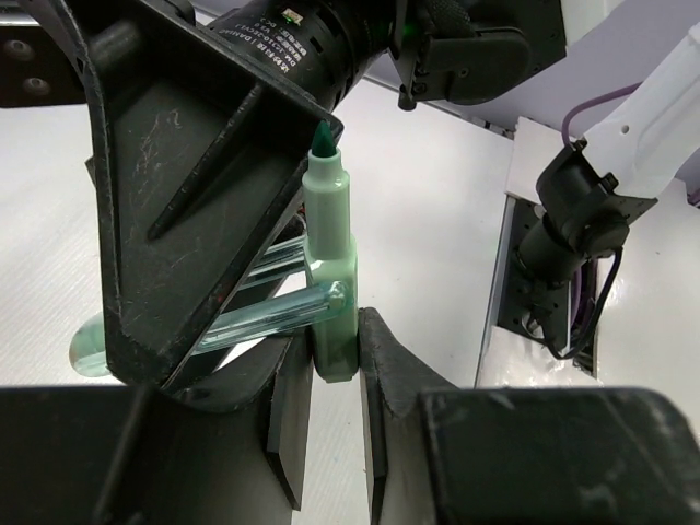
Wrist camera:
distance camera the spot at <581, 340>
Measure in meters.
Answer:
0.429
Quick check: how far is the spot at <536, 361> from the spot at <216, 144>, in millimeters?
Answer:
386
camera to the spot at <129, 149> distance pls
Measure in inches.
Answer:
4.3
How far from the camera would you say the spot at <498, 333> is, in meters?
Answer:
0.418
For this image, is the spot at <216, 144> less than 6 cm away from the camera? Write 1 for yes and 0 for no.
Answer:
0
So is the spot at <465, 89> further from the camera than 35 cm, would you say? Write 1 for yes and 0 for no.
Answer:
0
